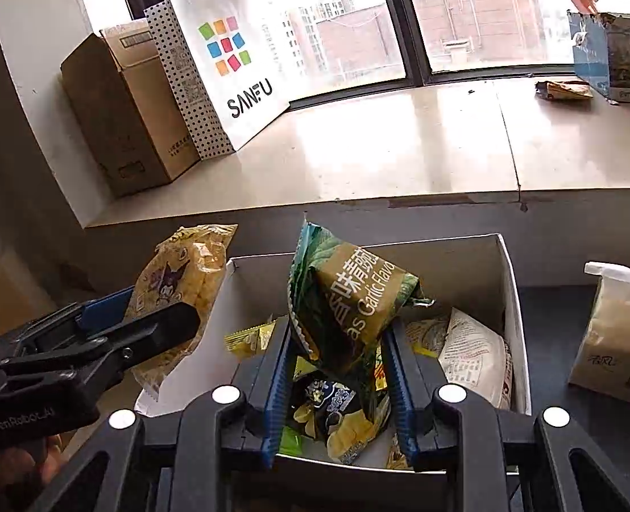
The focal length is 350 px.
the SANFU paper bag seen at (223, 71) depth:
706 millimeters.
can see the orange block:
No.
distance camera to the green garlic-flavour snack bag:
103 millimeters.
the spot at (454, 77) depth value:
713 millimeters.
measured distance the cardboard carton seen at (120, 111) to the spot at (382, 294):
765 millimeters.
